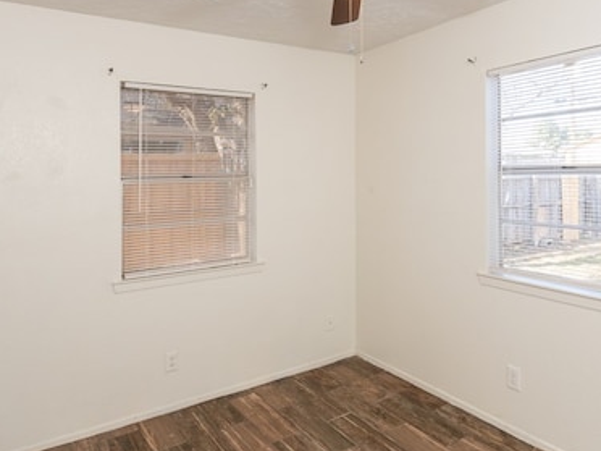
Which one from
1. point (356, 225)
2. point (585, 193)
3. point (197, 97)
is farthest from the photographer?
point (356, 225)

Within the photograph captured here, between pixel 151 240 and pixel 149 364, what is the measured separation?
805mm

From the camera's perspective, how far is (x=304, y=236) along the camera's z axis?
12.7 ft

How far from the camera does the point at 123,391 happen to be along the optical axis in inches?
126

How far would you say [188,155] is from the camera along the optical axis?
3425mm

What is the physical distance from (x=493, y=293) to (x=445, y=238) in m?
0.51

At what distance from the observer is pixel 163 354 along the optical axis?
332 cm

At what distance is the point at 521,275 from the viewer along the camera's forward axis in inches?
110

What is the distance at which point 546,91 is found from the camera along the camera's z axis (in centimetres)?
260

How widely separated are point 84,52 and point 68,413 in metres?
2.12

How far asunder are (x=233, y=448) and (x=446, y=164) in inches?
85.9

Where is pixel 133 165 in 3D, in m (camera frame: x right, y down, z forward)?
(-1.04, -0.37, 3.22)

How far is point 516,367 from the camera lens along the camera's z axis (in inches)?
109

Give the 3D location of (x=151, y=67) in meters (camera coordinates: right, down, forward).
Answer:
(-0.92, -0.99, 3.20)

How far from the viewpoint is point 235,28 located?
3.27m

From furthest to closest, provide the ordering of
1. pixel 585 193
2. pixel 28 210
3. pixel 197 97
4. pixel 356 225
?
pixel 356 225 → pixel 197 97 → pixel 28 210 → pixel 585 193

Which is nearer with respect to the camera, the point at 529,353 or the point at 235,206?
the point at 529,353

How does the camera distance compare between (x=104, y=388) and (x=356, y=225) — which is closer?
(x=104, y=388)

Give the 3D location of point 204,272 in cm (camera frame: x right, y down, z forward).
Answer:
(-65, 32, 345)

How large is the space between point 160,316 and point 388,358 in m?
1.73

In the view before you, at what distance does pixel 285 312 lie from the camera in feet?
12.4

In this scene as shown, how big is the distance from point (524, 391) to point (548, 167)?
129 centimetres

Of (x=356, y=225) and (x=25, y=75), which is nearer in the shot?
(x=25, y=75)
